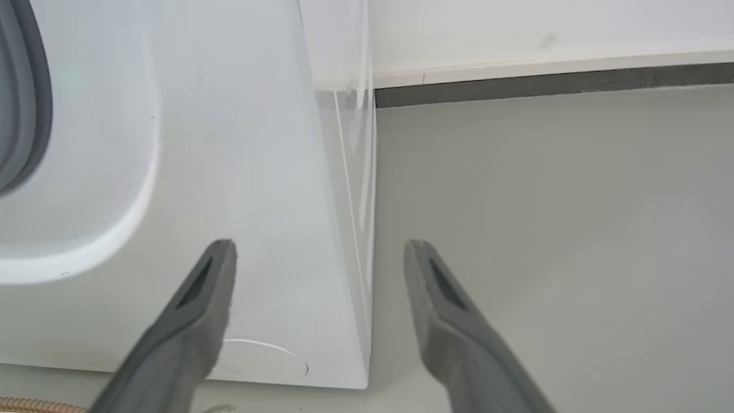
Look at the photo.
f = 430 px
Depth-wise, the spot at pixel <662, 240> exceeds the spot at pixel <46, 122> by 14.5 inches.
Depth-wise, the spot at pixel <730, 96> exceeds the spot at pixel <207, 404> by 13.0 inches.
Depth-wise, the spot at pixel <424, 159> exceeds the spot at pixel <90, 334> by 14.6 inches.
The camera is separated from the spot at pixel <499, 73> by 32.4 inches.
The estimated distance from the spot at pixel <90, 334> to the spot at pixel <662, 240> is 28.0 inches.
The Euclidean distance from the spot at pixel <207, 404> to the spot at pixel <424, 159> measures 20.6 inches.
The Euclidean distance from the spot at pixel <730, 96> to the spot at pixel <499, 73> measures 15.6 inches.
